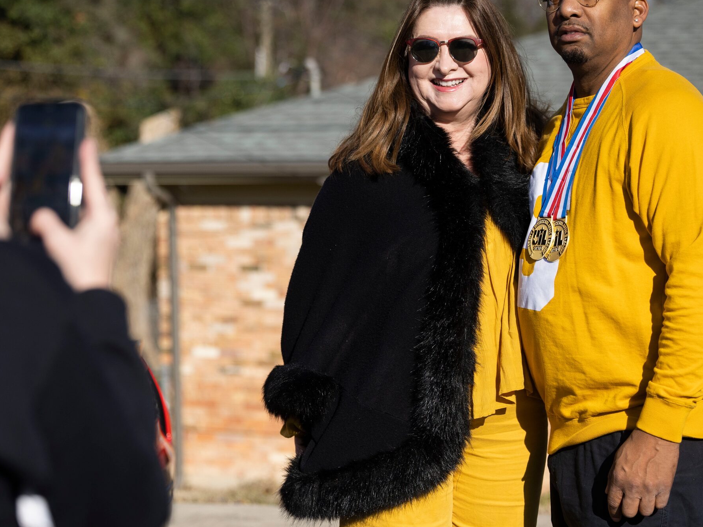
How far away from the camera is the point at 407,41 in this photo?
287cm

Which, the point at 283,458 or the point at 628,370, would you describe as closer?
the point at 628,370

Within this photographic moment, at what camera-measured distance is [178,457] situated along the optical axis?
384 inches

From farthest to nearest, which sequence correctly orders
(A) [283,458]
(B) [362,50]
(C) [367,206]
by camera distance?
(B) [362,50], (A) [283,458], (C) [367,206]

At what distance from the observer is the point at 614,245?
2416mm

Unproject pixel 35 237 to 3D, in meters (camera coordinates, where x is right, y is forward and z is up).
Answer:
(-0.41, 1.23, 0.03)

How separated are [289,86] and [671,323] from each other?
1819cm

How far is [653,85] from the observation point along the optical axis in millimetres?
2442

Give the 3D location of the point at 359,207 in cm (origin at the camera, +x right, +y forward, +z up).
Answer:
(2, 271, 16)

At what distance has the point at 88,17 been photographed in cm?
2129

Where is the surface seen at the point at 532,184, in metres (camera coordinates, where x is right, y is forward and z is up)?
(0.50, 2.71, 0.22)

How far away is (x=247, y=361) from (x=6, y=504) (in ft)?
27.8

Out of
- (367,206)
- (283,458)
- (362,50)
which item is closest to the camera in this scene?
(367,206)

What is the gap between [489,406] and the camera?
2.69m

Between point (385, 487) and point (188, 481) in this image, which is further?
point (188, 481)

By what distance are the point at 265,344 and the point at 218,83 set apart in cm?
1486

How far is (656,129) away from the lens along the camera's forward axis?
234 centimetres

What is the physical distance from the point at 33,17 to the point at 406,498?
61.4ft

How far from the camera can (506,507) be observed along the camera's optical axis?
2.76m

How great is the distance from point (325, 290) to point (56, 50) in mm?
18635

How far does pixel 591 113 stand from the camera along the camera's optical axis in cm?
258

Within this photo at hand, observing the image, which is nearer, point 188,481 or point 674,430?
point 674,430

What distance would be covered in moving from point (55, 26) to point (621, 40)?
18.9m
